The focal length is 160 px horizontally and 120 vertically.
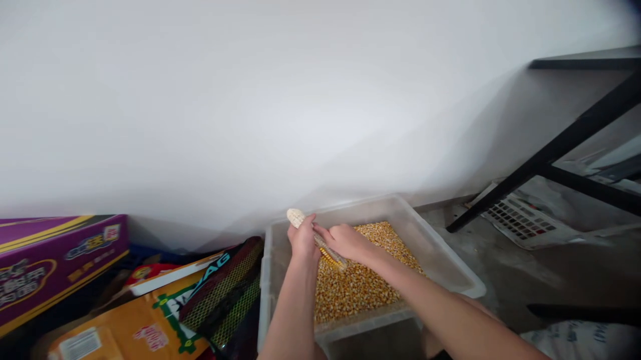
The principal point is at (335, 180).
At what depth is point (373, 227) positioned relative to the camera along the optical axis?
749 mm

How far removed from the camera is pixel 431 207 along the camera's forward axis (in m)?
0.880

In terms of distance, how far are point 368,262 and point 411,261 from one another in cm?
46.6

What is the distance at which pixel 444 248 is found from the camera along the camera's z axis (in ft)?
1.407

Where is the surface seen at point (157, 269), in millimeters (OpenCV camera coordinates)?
(-512, 341, 457)

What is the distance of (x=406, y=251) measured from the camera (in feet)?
2.117

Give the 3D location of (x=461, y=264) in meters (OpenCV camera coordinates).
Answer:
(0.312, 0.276, 0.389)

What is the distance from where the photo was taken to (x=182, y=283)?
1.382 feet

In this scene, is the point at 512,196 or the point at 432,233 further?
the point at 512,196

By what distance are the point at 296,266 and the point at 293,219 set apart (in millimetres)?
119

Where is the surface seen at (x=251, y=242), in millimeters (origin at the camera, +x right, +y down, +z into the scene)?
(-287, 287, 548)

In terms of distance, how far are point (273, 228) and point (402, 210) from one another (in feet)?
1.518

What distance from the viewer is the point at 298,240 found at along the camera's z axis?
0.987 ft

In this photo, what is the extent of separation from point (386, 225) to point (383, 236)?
74mm

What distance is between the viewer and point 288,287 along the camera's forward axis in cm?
24.5

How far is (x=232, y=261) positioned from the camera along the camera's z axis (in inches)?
18.81

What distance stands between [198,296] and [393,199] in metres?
0.668

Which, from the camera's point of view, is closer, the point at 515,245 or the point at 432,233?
the point at 432,233

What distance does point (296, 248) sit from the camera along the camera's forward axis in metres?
0.294

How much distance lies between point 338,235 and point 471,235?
0.789 metres
